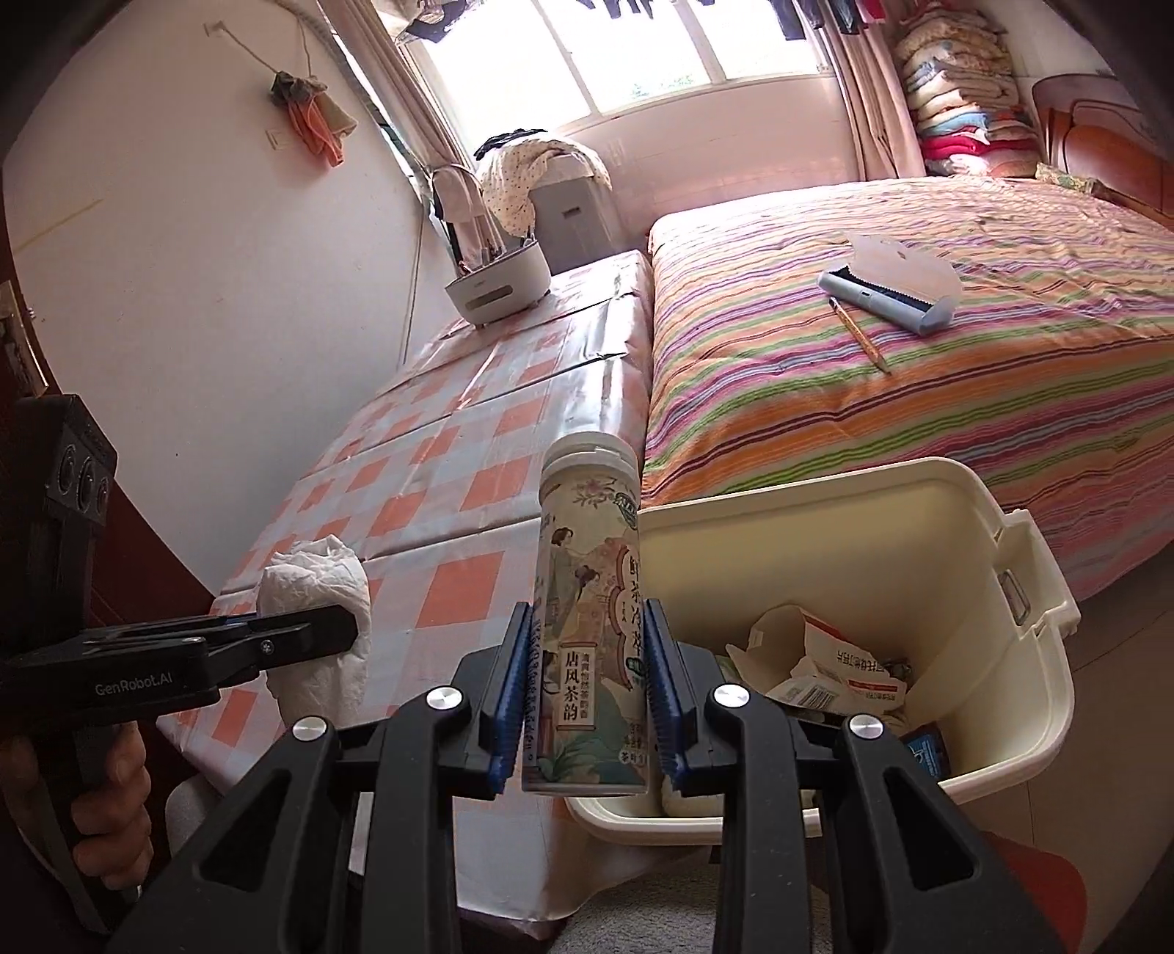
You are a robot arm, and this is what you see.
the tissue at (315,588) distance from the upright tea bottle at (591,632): 113 mm
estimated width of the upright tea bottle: 26 mm
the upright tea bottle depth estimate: 100 mm
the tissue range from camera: 146 mm
